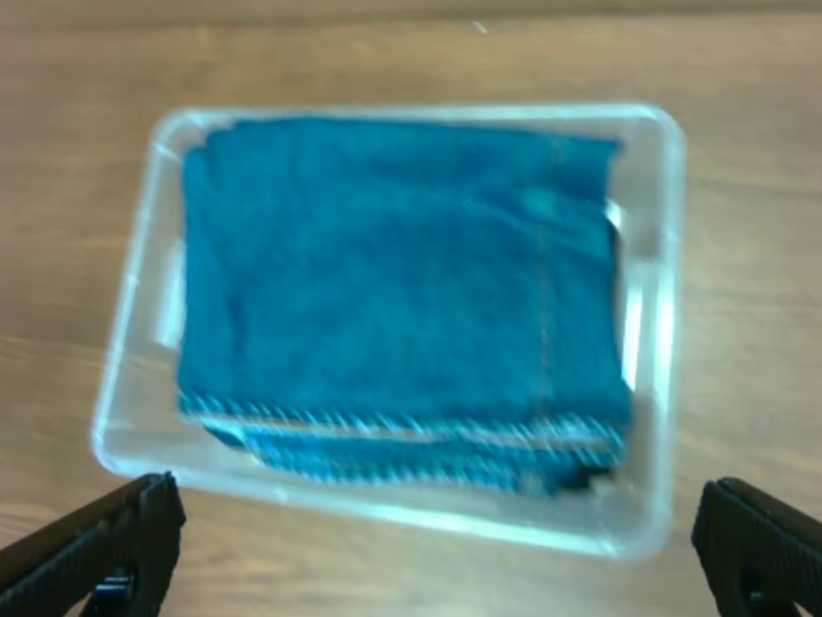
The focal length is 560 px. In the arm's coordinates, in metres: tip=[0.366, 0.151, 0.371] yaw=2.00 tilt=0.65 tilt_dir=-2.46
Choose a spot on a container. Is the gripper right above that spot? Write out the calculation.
Container: pixel (658, 309)
Going straight down, the gripper lands at: (518, 444)
Error right in the picture: about 0.086 m
Error up in the picture: about 0.080 m
Picture right, in the arm's axes = (cos(yaw), sin(yaw)) = (cos(2.00), sin(2.00)) = (-0.416, 0.909)
Picture up, in the arm's axes = (-sin(yaw), cos(yaw)) = (-0.909, -0.416)
Move = error right * picture right + error up * picture up = 0.086 * (-0.416, 0.909) + 0.080 * (-0.909, -0.416) = (-0.108, 0.045) m
Goal = tip + move = (0.366, 0.151) + (-0.108, 0.045) = (0.258, 0.196) m
Length of the move = sqrt((-0.108)^2 + 0.045^2) = 0.117 m
Lined up (within 0.02 m)? 0.117 >= 0.02, so no
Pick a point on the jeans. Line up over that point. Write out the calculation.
Jeans: pixel (399, 275)
Going straight down, the gripper lands at: (518, 444)
Error right in the picture: about -0.077 m
Error up in the picture: about 0.110 m
Picture right, in the arm's axes = (cos(yaw), sin(yaw)) = (cos(2.00), sin(2.00)) = (-0.416, 0.909)
Picture up, in the arm's axes = (-sin(yaw), cos(yaw)) = (-0.909, -0.416)
Move = error right * picture right + error up * picture up = -0.077 * (-0.416, 0.909) + 0.110 * (-0.909, -0.416) = (-0.068, -0.116) m
Goal = tip + move = (0.366, 0.151) + (-0.068, -0.116) = (0.298, 0.035) m
Length of the move = sqrt((-0.068)^2 + (-0.116)^2) = 0.134 m
Lined up before moving (within 0.02 m)? 0.134 >= 0.02, so no
